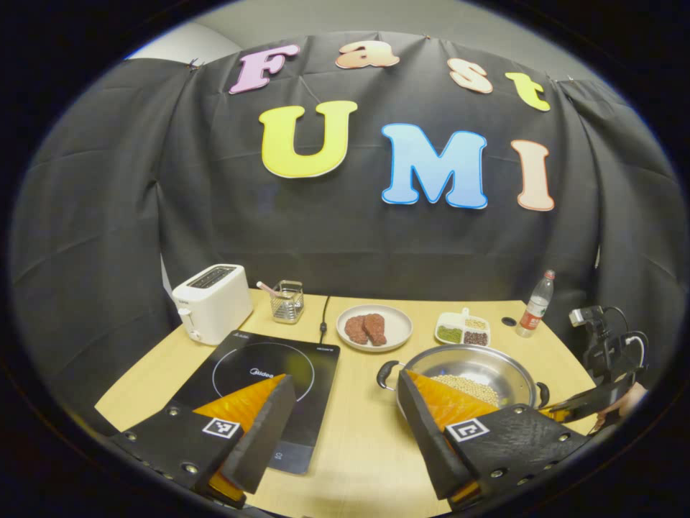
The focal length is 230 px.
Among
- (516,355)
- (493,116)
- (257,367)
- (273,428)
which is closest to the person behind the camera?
(273,428)

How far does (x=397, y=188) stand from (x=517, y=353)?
26.69 inches

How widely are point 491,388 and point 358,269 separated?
0.608 m

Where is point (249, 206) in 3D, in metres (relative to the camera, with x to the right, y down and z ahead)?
(-0.346, -0.214, 0.760)

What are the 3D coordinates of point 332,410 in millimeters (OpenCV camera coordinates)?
(-25, 317, 338)

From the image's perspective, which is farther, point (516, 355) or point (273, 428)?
point (516, 355)

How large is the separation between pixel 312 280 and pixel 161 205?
78.1 cm

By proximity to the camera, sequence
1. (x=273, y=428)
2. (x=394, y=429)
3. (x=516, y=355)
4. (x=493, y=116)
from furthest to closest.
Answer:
1. (x=493, y=116)
2. (x=516, y=355)
3. (x=394, y=429)
4. (x=273, y=428)

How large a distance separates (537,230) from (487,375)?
671mm

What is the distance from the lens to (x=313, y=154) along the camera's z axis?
69.2 cm

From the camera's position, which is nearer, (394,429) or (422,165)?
(394,429)

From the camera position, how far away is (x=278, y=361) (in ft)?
1.366

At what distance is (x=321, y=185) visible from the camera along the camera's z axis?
72.9cm

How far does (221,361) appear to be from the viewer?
0.393m

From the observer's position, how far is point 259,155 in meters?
0.698

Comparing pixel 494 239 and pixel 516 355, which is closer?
pixel 516 355

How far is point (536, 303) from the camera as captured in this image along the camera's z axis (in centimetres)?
47.2

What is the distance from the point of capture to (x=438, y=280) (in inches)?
31.04

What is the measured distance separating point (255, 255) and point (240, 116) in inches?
24.66

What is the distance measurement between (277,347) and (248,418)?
16.08 inches

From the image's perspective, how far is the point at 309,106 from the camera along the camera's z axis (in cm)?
63.1

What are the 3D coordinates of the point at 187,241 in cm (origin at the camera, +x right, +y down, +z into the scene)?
(-66.4, -8.8, 80.1)

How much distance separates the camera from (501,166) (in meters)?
0.617
